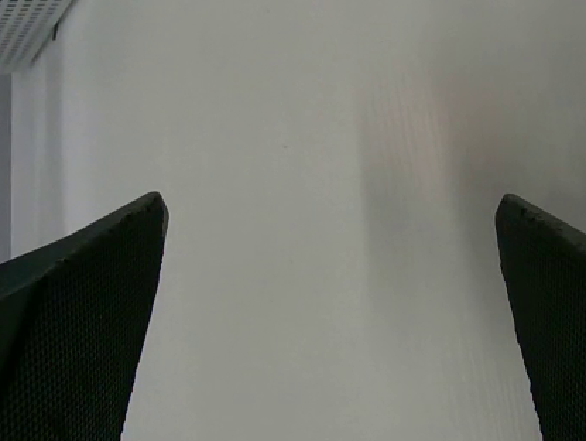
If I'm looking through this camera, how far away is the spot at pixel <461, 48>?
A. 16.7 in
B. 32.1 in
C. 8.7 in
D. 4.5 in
C
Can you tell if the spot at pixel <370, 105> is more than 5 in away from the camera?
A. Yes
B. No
A
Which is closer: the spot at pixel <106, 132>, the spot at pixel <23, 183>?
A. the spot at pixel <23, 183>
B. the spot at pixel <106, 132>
B
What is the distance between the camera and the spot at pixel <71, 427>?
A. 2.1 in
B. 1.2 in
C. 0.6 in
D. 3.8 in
D
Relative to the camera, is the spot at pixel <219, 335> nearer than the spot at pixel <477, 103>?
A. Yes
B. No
B
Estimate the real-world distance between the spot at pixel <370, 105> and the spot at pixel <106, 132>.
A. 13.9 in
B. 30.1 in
A
